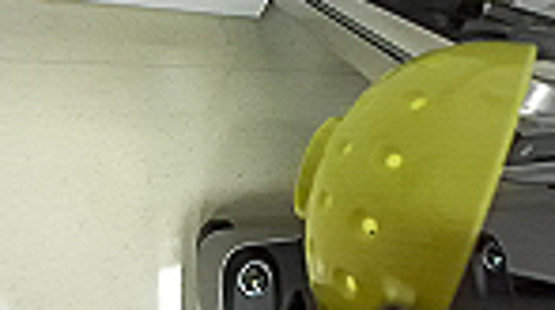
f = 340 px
From where the picture was taken, the spot at <137, 115> is about 83.8 cm away.
The camera sees the spot at <107, 24> at a depth of 84.4 cm.
Looking through the camera, the spot at <232, 274> is about 55.5 cm away.
In camera coordinates, the spot at <171, 277> has a depth of 81.6 cm.
The image puts the spot at <13, 300> at a depth of 72.5 cm.
From where the picture was taken, the spot at <43, 183> is about 76.4 cm away.
The vector from the spot at <232, 274> to the spot at <43, 183> has a length of 51.0 cm.
Looking through the camera, the spot at <84, 69> is about 81.3 cm away.
